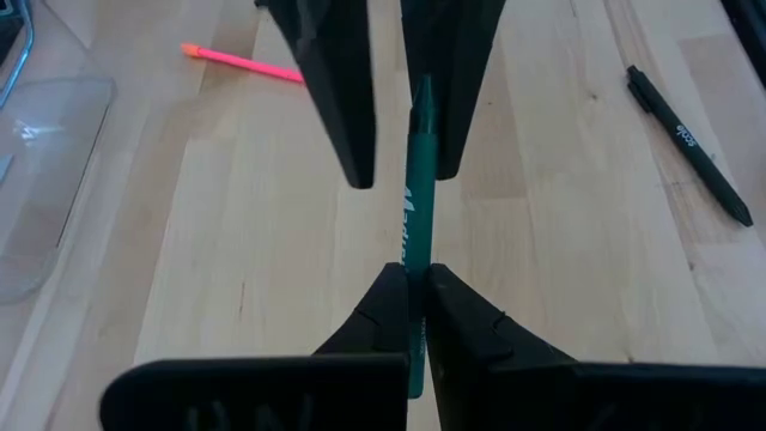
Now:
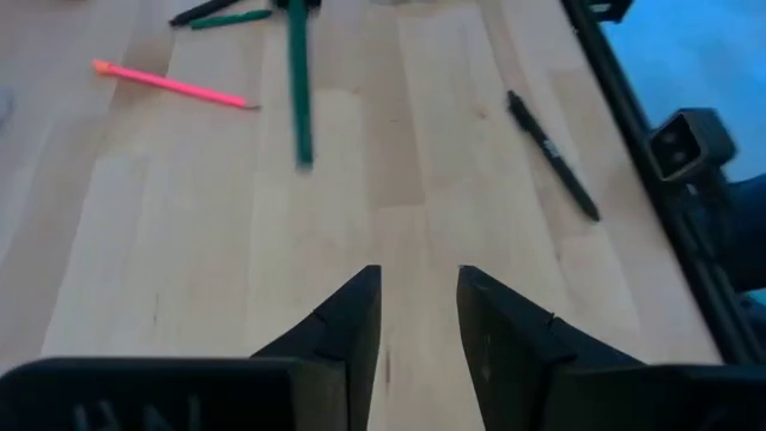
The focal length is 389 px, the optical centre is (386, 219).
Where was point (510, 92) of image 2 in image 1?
[630, 68]
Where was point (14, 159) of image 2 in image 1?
[117, 143]
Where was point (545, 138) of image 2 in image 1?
[676, 123]
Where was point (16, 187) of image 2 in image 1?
[118, 170]
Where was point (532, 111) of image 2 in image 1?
[657, 91]
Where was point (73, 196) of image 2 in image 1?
[166, 180]
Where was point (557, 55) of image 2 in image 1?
[692, 21]
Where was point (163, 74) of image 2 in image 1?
[249, 56]
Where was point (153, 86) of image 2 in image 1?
[240, 69]
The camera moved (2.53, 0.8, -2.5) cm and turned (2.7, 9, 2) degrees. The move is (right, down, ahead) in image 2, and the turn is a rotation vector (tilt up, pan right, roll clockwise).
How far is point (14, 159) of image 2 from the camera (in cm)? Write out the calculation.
Match in image 1: (117, 143)
Lens distortion: small
Without the rotation = (117, 143) rotated by (-2.7, -9, -2) degrees = (15, 165)
Shift in y = 165 − 159 = 6 px, too small to triangulate
Estimated depth ≈ 34.1 cm
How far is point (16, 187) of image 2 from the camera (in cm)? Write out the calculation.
Match in image 1: (118, 170)
Lens distortion: small
Without the rotation = (118, 170) rotated by (-2.7, -9, -2) degrees = (16, 195)
Shift in y = 195 − 187 = 8 px, too small to triangulate
Estimated depth ≈ 32.8 cm
